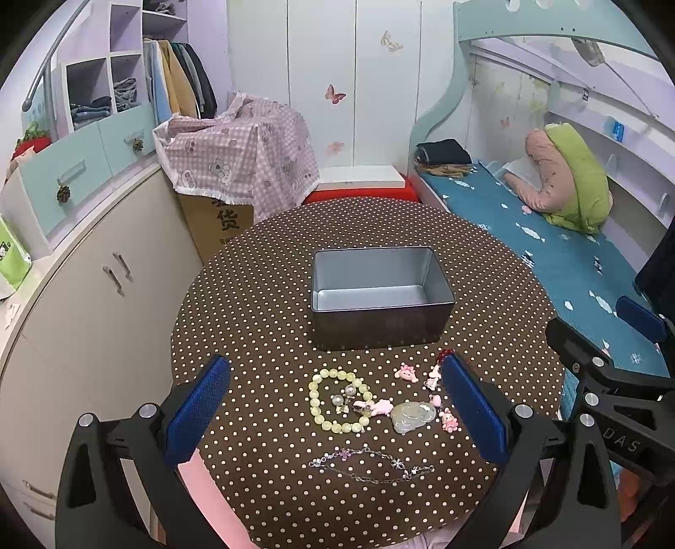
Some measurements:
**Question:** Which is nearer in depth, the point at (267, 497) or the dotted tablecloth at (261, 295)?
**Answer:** point at (267, 497)

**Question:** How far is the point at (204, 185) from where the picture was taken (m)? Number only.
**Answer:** 0.911

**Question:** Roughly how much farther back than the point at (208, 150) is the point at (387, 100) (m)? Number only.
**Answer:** 0.511

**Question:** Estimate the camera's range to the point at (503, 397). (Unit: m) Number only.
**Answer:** 0.071

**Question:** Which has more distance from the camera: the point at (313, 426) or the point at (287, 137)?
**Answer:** point at (287, 137)

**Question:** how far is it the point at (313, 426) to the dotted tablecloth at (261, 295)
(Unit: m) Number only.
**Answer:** 0.195

